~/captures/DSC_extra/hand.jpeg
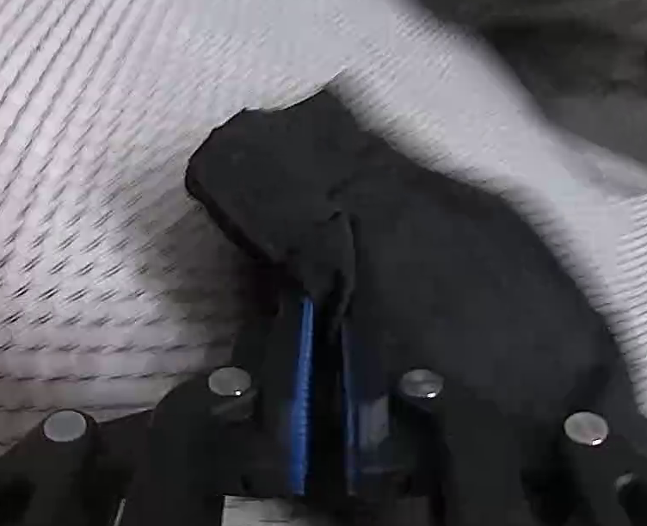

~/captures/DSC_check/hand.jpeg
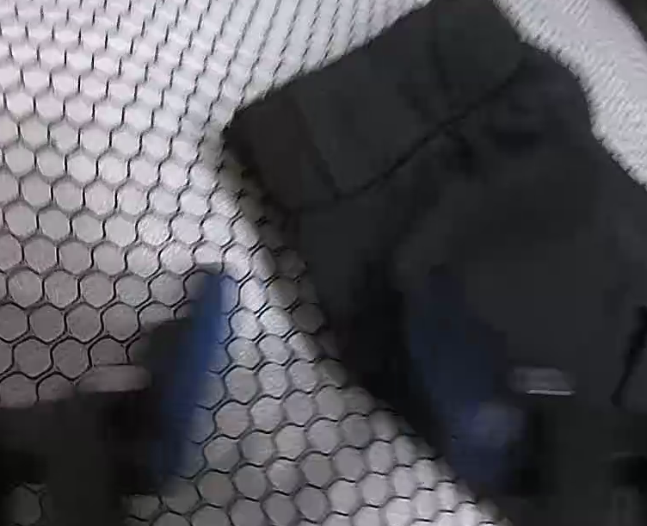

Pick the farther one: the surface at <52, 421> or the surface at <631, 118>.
The surface at <631, 118>.
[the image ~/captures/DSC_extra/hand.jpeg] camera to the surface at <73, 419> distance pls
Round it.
About 7 centimeters.
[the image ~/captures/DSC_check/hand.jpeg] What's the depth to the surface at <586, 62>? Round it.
About 33 centimeters.
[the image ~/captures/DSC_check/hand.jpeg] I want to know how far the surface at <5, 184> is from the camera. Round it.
About 13 centimeters.
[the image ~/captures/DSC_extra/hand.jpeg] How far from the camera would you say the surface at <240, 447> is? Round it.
About 8 centimeters.
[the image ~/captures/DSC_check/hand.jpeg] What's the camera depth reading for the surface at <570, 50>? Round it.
About 33 centimeters.
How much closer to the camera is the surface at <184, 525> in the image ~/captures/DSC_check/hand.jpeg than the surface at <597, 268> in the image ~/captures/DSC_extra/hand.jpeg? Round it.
20 centimeters.
